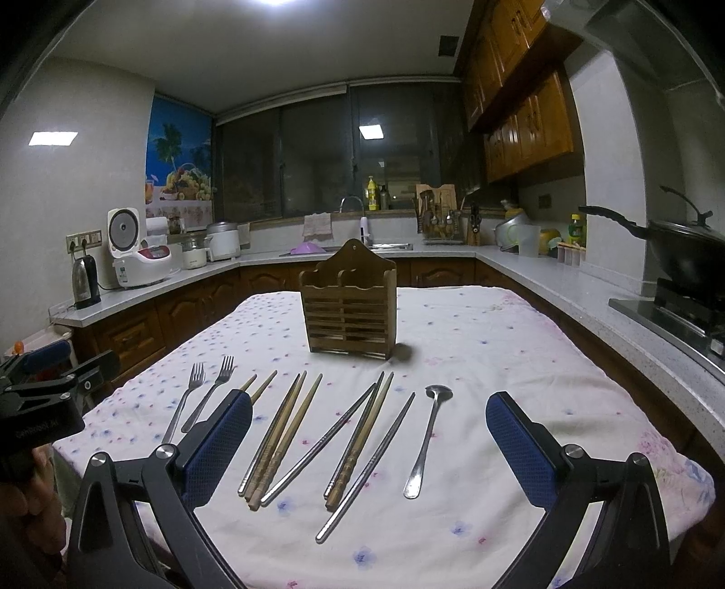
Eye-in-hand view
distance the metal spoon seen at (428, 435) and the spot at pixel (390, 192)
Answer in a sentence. The 3D distance between the metal spoon seen at (428, 435) and the spot at pixel (390, 192) comes to 80.4 inches.
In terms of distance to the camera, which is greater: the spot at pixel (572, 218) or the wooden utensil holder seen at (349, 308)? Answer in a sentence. Given the spot at pixel (572, 218) and the wooden utensil holder seen at (349, 308), the farther one from the lens is the spot at pixel (572, 218).
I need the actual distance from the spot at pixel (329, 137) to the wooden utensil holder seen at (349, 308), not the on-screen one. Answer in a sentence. The straight-line distance between the spot at pixel (329, 137) and the wooden utensil holder seen at (349, 308) is 84.0 inches.
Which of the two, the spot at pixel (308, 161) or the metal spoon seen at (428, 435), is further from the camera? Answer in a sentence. Measured from the camera, the farther of the spot at pixel (308, 161) and the metal spoon seen at (428, 435) is the spot at pixel (308, 161).
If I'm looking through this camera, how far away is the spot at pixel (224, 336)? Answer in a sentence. From where the picture was taken, the spot at pixel (224, 336) is about 21.6 inches away.
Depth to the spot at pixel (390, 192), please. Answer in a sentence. The image puts the spot at pixel (390, 192) at a depth of 79.4 inches.
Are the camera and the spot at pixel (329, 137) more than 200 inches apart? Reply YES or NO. NO.
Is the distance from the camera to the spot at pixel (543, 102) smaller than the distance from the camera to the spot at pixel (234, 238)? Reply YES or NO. YES.
